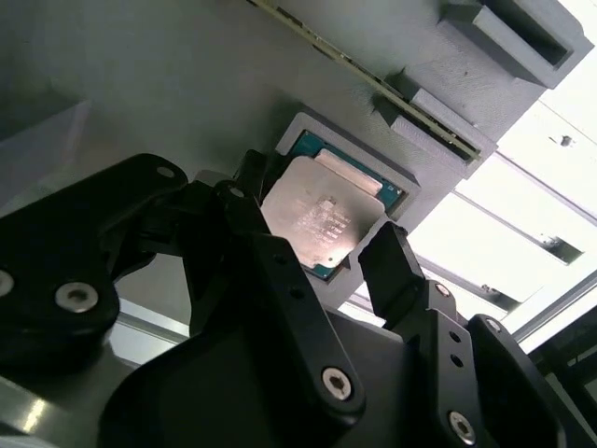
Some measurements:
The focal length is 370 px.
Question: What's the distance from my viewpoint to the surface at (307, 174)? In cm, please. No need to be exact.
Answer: About 14 cm

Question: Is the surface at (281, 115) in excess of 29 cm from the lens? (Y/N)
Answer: N

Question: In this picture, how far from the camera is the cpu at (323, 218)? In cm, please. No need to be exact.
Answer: About 15 cm

